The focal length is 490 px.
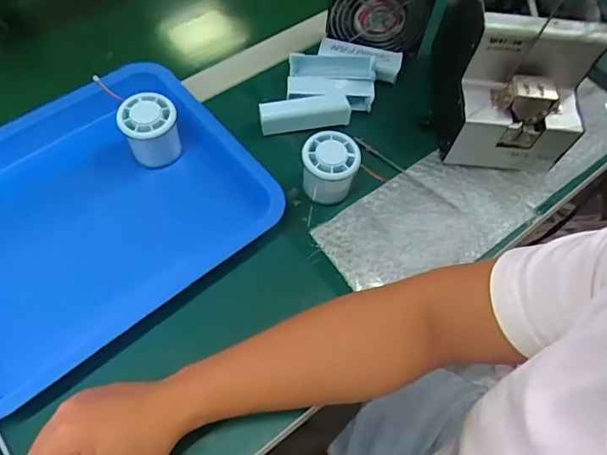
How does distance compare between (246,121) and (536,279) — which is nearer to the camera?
(536,279)

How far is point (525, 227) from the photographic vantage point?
51.9cm

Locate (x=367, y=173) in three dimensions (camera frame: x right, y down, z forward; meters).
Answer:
(0.066, -0.056, 0.505)

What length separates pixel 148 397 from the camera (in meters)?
0.363

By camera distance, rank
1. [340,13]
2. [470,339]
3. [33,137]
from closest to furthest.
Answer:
1. [470,339]
2. [33,137]
3. [340,13]

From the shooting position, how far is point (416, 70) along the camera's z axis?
0.600 meters

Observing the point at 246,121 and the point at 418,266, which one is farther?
the point at 246,121

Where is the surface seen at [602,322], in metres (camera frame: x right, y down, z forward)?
(0.171, 0.054, 0.278)

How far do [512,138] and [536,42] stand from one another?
92mm

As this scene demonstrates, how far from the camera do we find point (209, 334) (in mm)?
457

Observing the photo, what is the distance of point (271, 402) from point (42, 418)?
19.6cm

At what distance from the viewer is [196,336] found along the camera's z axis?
1.487ft

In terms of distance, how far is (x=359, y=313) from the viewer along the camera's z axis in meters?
0.394

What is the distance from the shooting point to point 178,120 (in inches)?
20.96

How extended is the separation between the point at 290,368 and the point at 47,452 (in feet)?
0.585

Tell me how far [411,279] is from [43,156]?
1.372ft

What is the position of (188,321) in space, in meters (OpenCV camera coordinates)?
(-0.106, 0.086, 0.448)

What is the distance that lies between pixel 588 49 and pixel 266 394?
0.438 meters

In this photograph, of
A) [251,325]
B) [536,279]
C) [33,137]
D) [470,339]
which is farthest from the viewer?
[33,137]

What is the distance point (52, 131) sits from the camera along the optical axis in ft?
1.713

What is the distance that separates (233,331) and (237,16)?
1005 mm

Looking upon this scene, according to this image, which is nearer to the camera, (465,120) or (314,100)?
(465,120)

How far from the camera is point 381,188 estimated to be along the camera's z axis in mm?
522
